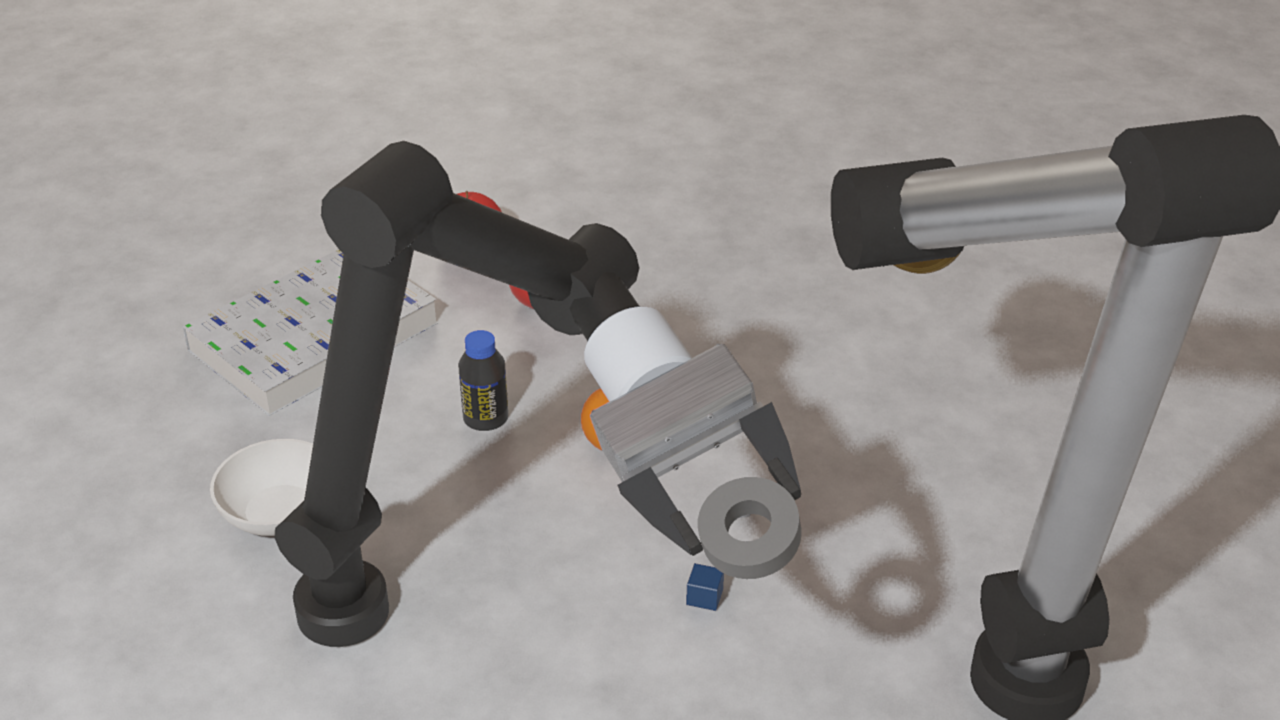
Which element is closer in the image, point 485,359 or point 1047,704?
point 1047,704

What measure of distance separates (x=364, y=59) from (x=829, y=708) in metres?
1.261

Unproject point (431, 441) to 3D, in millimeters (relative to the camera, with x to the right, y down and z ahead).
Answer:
(-210, 82, 1609)

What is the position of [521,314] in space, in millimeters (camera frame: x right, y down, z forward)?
(-131, -50, 1774)

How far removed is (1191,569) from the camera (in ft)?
4.831

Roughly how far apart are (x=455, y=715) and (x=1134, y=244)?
2.248 ft

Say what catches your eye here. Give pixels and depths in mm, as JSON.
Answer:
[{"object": "bowl", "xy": [262, 484], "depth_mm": 1548}, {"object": "book", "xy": [286, 334], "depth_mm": 1691}]

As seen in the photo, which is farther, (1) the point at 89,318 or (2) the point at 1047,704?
(1) the point at 89,318

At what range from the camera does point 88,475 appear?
5.146 feet

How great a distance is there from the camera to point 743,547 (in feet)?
3.515

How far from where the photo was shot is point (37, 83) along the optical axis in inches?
85.76

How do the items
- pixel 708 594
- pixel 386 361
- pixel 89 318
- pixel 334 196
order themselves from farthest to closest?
1. pixel 89 318
2. pixel 708 594
3. pixel 386 361
4. pixel 334 196

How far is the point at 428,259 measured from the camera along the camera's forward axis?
1856 millimetres

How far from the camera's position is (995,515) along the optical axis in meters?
1.527

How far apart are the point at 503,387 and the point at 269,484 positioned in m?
0.247

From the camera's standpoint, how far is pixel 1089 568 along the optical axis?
1.230 meters

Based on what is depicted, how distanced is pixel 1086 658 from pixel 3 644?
3.064ft

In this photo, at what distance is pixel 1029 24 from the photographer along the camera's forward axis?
2320 millimetres
